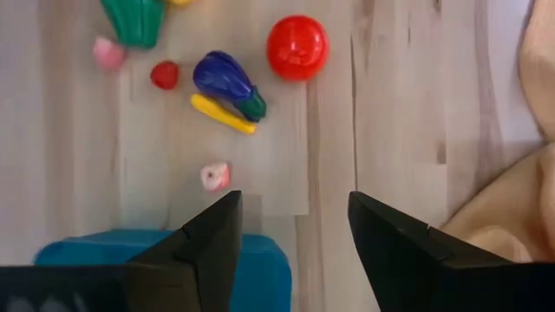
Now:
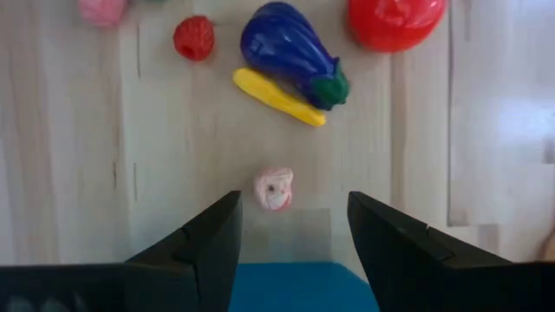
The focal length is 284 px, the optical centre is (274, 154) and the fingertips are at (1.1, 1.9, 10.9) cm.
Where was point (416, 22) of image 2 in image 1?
[309, 62]
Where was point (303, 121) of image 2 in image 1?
[237, 130]
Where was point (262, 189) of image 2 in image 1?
[204, 175]
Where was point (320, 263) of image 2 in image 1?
[253, 236]
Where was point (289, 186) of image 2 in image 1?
[223, 173]
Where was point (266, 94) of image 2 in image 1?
[211, 111]
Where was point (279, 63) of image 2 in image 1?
[218, 90]
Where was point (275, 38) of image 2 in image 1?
[214, 73]
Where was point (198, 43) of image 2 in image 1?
[165, 78]
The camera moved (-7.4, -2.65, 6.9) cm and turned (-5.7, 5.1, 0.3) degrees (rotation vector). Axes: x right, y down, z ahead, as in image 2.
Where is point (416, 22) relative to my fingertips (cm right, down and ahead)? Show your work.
Match in image 1: (309, 62)
Lens distortion: small
With the camera's turn undone = (309, 62) rotated by (5.7, -5.1, -0.3) degrees = (284, 30)
Parallax in x = 284 - 416 = -132 px
Pixels from centre = 284 - 274 = 10 px
Depth = (focal length × move right - pixels from centre × move ahead) / parallax = (284 × (-7.4) - 10 × 6.9) / (-132) = (-2101.6 - 69) / (-132) = -2170.6 / (-132) = 16.4 cm
Right of the camera = (x - centre x) × depth / focal length = (416 - 274) × 16.4 / 284 = 8.2 cm
Down from the camera = (y - centre y) × depth / focal length = (22 - 154) × 16.4 / 284 = -7.6 cm
From the fingertips = (right, down, depth) - fingertips = (8.2, -7.6, 16.4) - (1.1, 1.9, 10.9) = (7.1, -9.5, 5.5) cm
Between the fingers? no
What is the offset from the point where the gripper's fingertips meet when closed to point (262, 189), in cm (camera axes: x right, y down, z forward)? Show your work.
Match in image 1: (204, 175)
Lens distortion: small
With the camera's turn undone = (204, 175) rotated by (5.7, -5.1, -0.3) degrees = (177, 147)
Parallax in x = 177 - 262 = -85 px
Pixels from centre = 177 - 274 = -97 px
Depth = (focal length × move right - pixels from centre × move ahead) / parallax = (284 × (-7.4) - (-97) × 6.9) / (-85) = (-2101.6 - (-669.3)) / (-85) = -1432.3 / (-85) = 16.9 cm
Right of the camera = (x - centre x) × depth / focal length = (262 - 274) × 16.9 / 284 = -0.7 cm
Down from the camera = (y - centre y) × depth / focal length = (189 - 154) × 16.9 / 284 = 2.1 cm
From the fingertips = (right, down, depth) - fingertips = (-0.7, 2.1, 16.9) - (1.1, 1.9, 10.9) = (-1.8, 0.2, 6.0) cm
Between the fingers? no
